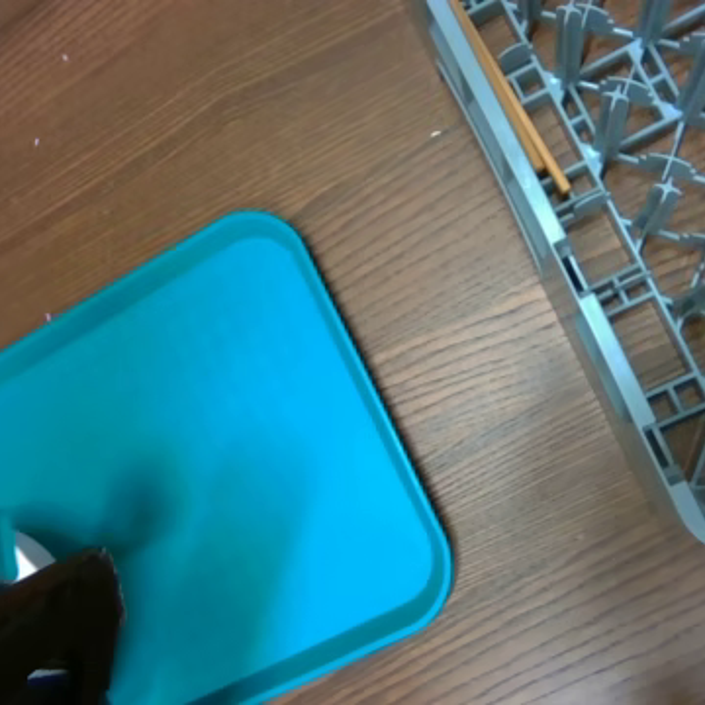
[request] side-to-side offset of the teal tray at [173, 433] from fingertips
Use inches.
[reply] Left by 7.1in.
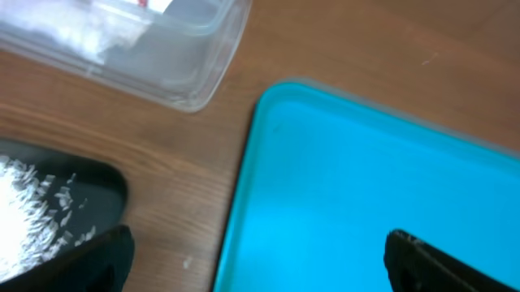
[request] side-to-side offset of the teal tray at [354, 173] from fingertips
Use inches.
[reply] Right by 4.0in.
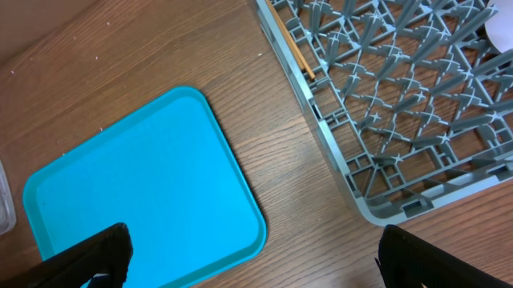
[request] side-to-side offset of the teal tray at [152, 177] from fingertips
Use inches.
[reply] Left by 7.1in.
